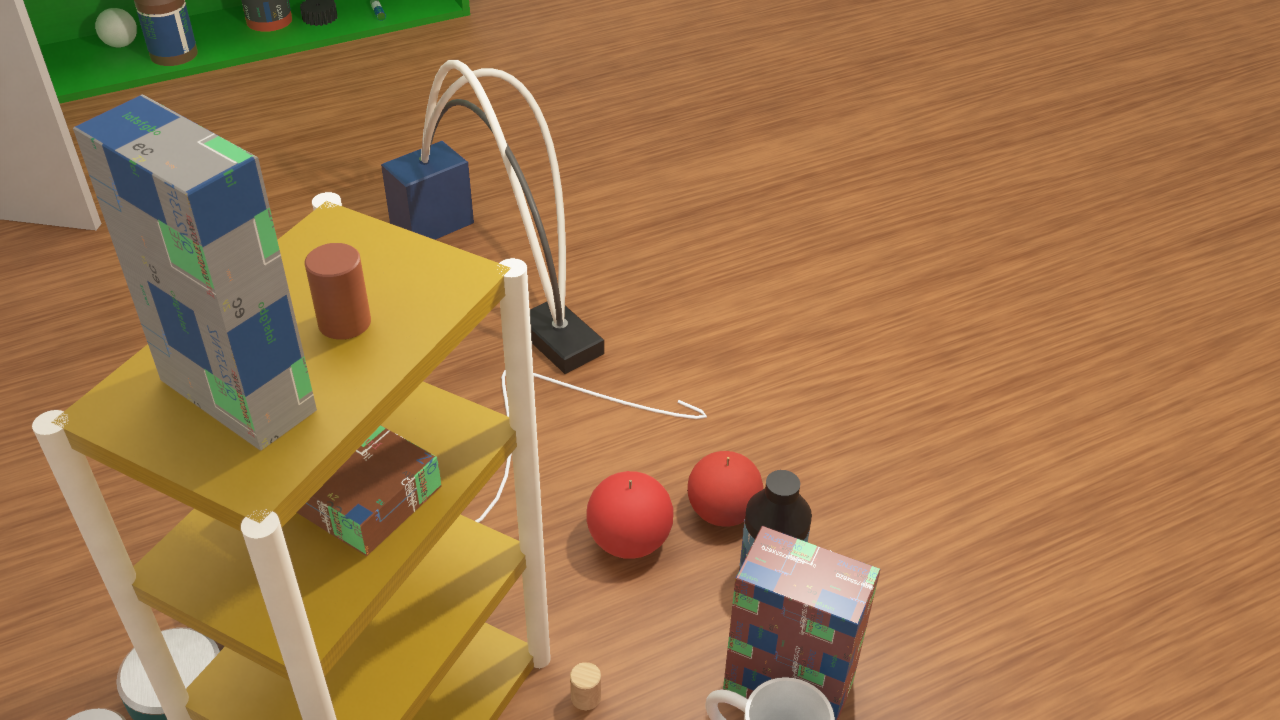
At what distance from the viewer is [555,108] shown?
5.797 feet

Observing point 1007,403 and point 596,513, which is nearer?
point 596,513

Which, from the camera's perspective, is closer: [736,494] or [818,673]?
[818,673]

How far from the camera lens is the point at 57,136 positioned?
1444mm

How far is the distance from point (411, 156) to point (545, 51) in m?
0.465

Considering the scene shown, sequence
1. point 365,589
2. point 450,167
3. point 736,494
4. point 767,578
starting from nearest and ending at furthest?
point 365,589, point 767,578, point 736,494, point 450,167

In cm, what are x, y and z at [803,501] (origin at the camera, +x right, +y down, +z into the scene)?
(14.5, 12.6, 109.4)

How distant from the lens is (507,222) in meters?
1.567

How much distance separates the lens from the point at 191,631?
1.070 m

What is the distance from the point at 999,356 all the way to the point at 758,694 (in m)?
0.583

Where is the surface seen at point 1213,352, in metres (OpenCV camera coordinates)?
(0.656, -0.009, 1.407)

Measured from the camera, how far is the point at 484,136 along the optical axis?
5.613 feet

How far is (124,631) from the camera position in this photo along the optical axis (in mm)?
1110

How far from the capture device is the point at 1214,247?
155.1cm

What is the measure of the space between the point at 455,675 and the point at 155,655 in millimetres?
297

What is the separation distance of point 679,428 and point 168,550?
61.7 cm

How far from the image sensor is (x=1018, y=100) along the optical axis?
1803 millimetres
